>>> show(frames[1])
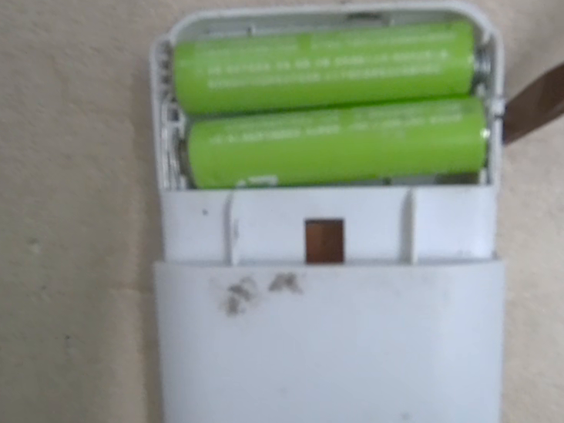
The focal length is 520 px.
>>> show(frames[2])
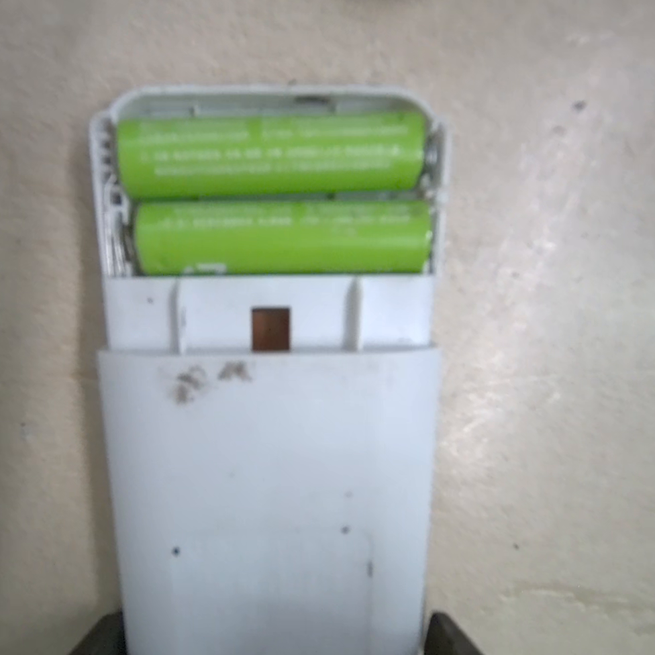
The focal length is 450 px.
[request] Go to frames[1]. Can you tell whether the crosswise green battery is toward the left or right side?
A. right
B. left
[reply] A
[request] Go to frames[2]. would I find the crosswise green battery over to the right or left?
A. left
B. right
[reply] A
